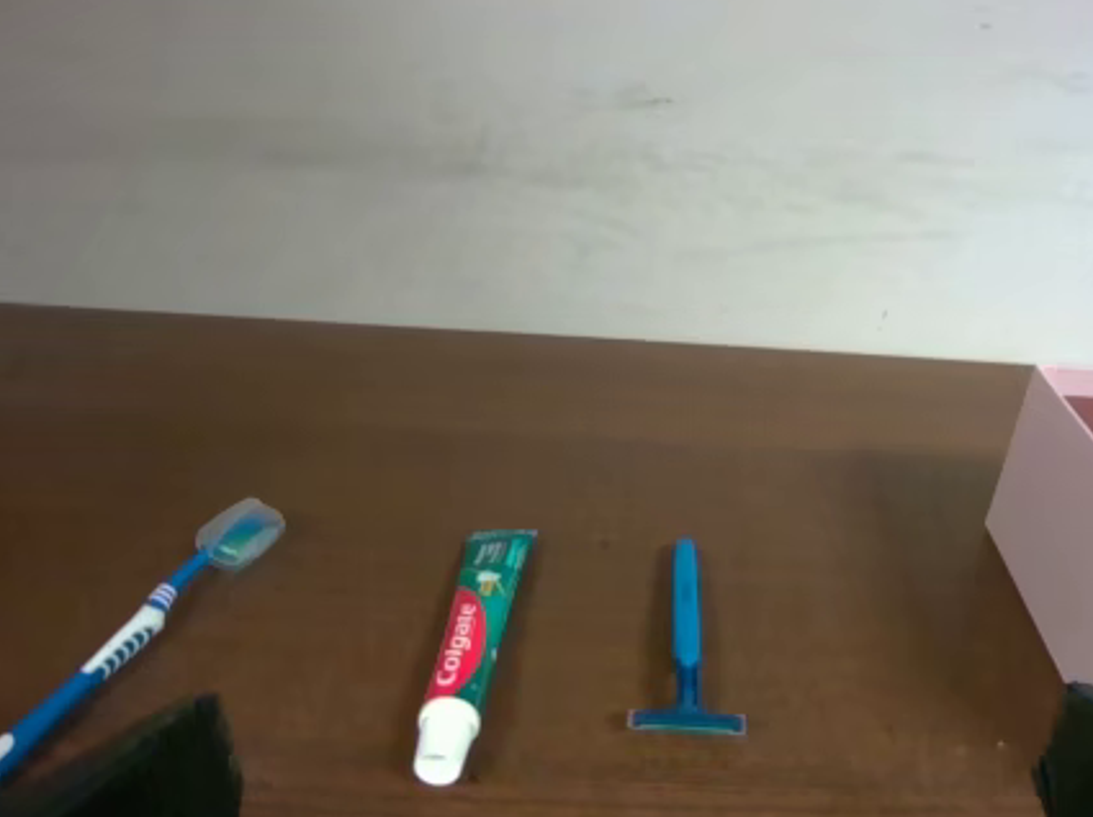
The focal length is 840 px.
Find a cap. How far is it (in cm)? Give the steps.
Location: (448, 718)
Edges: (442, 783), (452, 696)
Size in the image = √((452 - 442)² + (783 - 696)²) = 88 px
Actual size ≈ 2.8 cm
Depth = focal length × actual size / size in the image = 840 × 2.8 / 88 = 26.7 cm
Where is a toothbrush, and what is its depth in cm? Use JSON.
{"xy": [243, 530], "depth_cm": 38.3}
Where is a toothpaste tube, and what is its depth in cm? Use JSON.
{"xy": [500, 548], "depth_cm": 38.1}
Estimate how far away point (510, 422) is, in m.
0.51
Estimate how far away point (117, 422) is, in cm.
48.6
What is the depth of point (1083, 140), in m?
0.55
